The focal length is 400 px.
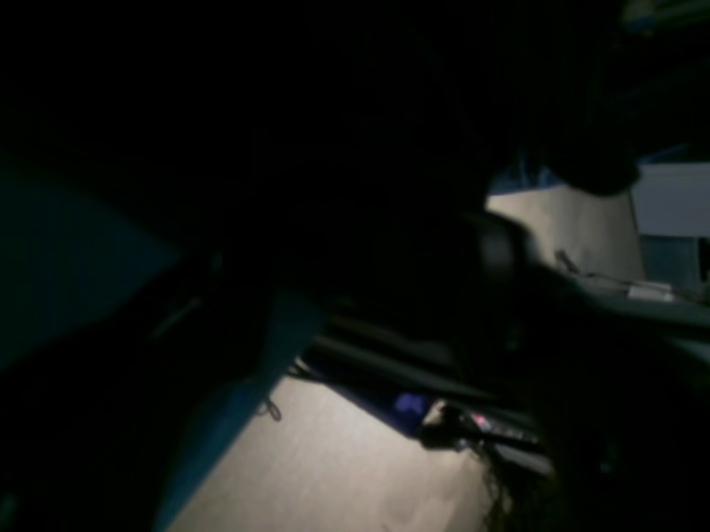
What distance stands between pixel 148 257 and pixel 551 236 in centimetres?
215.7

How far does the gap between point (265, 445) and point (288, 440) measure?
62mm

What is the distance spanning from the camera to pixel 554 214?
200.2cm

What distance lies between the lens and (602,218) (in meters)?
2.505

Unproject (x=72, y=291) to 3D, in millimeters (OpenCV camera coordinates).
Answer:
(-66, 6, 97)

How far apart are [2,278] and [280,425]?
3.217 ft

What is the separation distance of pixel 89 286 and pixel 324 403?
3.351ft

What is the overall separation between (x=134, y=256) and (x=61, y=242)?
0.015 metres

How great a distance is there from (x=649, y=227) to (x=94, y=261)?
3.743 m

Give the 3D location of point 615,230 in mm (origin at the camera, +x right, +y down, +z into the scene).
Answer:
(1801, -241, 2691)

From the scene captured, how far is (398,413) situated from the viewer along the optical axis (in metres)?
0.295

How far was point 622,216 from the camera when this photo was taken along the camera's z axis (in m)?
2.811

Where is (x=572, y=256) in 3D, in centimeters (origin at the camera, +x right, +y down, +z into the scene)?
(120.0, -5.4, 215.8)

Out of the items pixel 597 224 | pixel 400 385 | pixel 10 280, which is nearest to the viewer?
pixel 10 280

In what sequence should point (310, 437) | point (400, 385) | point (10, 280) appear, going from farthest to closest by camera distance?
point (310, 437) > point (400, 385) > point (10, 280)

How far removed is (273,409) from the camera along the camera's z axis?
0.960 meters

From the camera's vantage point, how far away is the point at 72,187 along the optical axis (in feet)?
0.308

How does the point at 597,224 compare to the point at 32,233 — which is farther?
the point at 597,224

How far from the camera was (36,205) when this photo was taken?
0.091 m

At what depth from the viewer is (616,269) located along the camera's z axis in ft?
8.740

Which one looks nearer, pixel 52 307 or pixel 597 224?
pixel 52 307

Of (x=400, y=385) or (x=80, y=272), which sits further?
(x=400, y=385)

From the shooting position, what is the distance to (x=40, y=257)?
0.092 m
